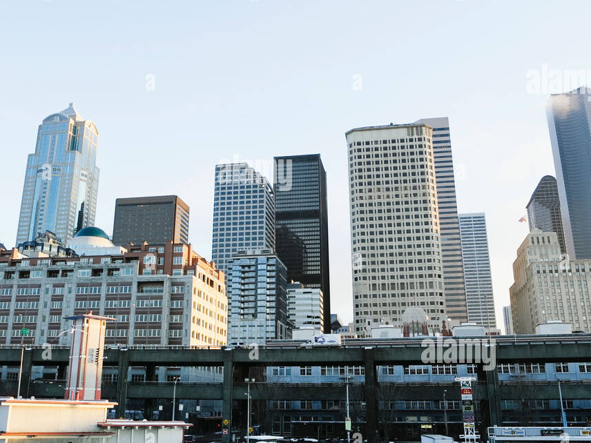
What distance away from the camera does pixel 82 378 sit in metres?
57.4

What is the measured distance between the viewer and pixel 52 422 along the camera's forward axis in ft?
162

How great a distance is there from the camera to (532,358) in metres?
81.3

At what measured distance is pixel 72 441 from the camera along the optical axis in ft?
162

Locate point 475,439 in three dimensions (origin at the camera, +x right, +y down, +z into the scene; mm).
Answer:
(20487, 24985, 67959)

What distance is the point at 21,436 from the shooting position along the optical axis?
46998 mm

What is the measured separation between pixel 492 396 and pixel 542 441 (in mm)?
34163

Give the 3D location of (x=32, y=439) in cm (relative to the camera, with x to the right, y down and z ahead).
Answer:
(-2251, 1863, 4778)

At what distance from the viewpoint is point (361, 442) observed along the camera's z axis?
259 ft

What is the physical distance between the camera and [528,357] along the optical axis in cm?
8099

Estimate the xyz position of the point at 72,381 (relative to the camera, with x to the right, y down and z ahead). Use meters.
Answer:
(-22.74, 16.20, 57.04)

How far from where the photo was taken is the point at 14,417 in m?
47.2

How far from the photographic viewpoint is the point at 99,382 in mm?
61248
